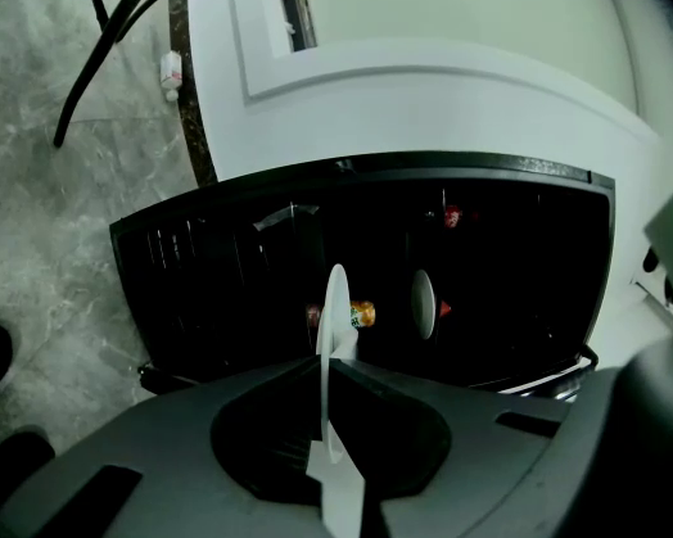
### Pixel x=459, y=218 or pixel x=251, y=125: which one is nearer the camera? Reply in plain English.
Weighing pixel x=459, y=218 against pixel x=251, y=125 for camera distance, the nearer is pixel x=459, y=218.

### Pixel x=207, y=139 vs pixel x=149, y=242: is the first one nearer the camera?
No.

### Checking: how far is pixel x=425, y=307 from my camera right now? Reply in plain English.
In this image, the depth of pixel x=425, y=307 is roughly 356 millimetres.

